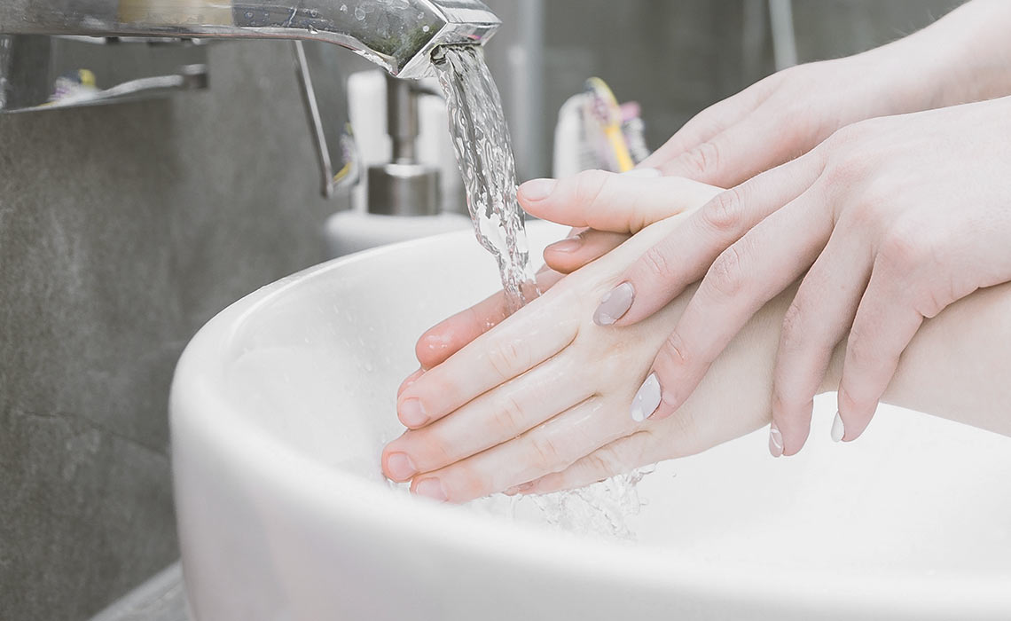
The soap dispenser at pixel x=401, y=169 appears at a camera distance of 0.781 metres.
